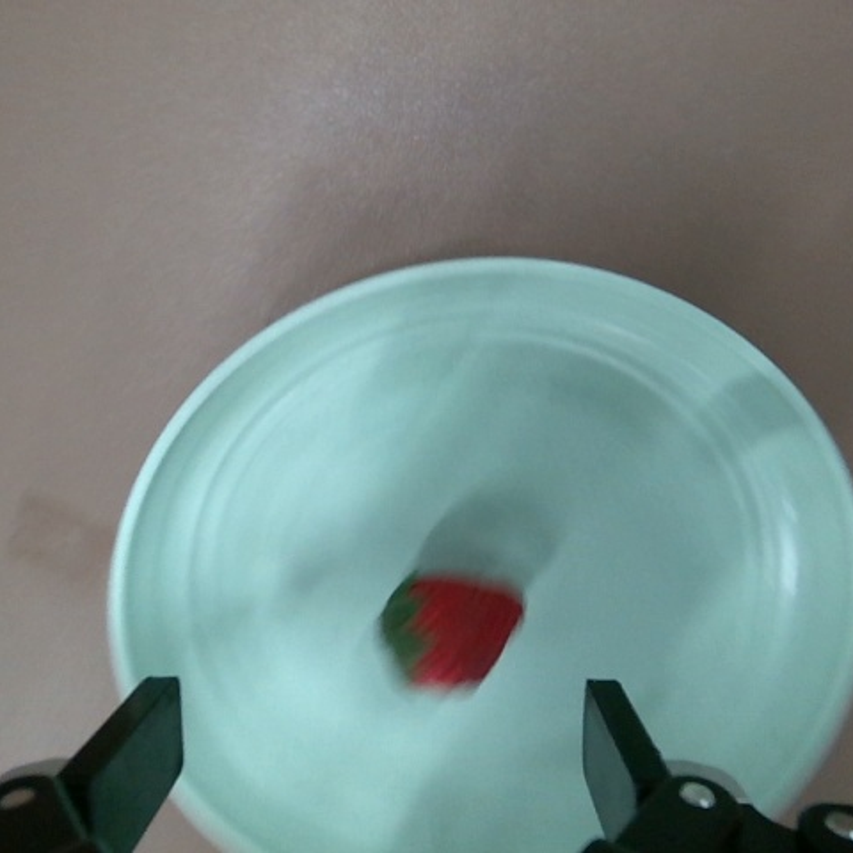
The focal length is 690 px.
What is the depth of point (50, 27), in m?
0.166
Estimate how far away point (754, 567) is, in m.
0.191
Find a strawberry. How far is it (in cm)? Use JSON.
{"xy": [448, 626], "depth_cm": 17.4}
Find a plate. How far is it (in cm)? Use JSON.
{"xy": [542, 425], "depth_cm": 18.8}
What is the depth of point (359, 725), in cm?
21.2
